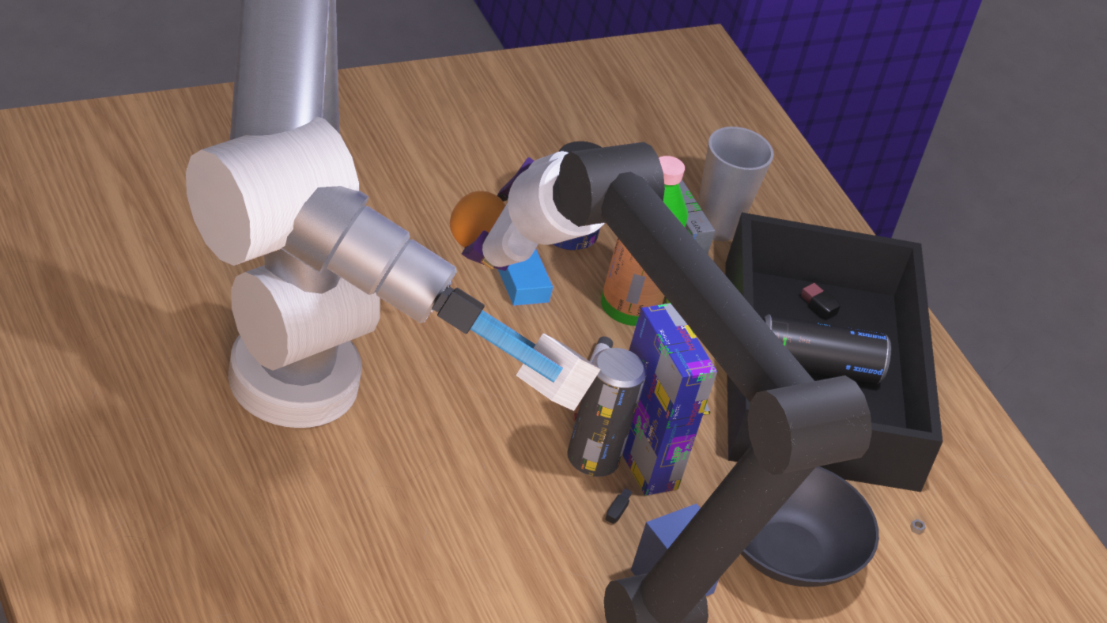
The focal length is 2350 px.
The additional distance from the camera to the can seen at (606, 413), beyond the cube seen at (568, 378), is 32 cm.
The point at (640, 178) is at a depth of 200 cm.
From where the picture was taken, the bowl seen at (817, 534) is about 230 cm away.
In this image, the depth of the nut seen at (918, 524) is roughly 234 cm.
